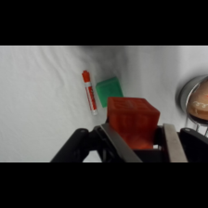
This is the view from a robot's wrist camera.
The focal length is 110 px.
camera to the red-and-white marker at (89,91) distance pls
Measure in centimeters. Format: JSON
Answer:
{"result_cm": 29.3}
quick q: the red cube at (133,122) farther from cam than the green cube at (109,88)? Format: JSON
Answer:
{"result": false}
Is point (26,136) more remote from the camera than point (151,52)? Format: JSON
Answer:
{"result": true}
